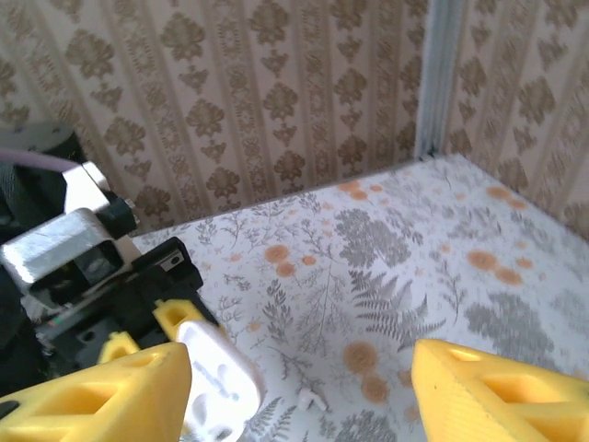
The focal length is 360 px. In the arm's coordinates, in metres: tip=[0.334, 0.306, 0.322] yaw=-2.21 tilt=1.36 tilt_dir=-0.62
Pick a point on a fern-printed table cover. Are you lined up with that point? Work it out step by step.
Fern-printed table cover: at (326, 280)
Where the gripper would land if lowered straight down: below the image
Error right in the image ~ 0.015 m
Error up in the image ~ 0.310 m
Image right, in the arm's axes = (cos(yaw), sin(yaw)) = (cos(-2.21), sin(-2.21)) = (-0.597, -0.803)
Image up, in the arm's axes = (-sin(yaw), cos(yaw)) = (0.803, -0.597)
Move = error right * image right + error up * image up = 0.015 * (-0.597, -0.803) + 0.310 * (0.803, -0.597) = (0.240, -0.197) m
Goal = tip + move = (0.334, 0.306) + (0.240, -0.197) = (0.574, 0.109) m
Length of the move = sqrt(0.240**2 + (-0.197)**2) = 0.310 m
Lined up (within 0.02 m)? 0.310 >= 0.02, so no
